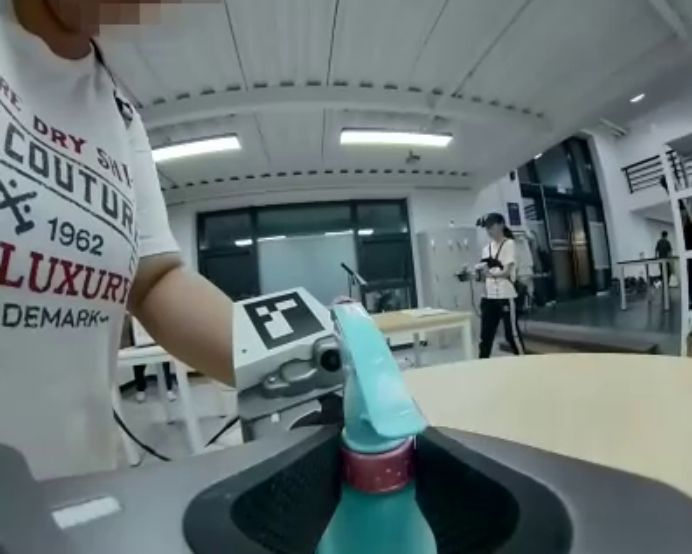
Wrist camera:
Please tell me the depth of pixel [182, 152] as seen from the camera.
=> 93.9 in
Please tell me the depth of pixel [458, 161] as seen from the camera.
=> 144.2 in
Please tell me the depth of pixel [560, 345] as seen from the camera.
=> 96.5 in
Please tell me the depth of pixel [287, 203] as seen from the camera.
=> 166.0 in
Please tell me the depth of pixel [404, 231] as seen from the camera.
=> 174.3 in
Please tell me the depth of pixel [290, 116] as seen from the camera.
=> 100.2 in
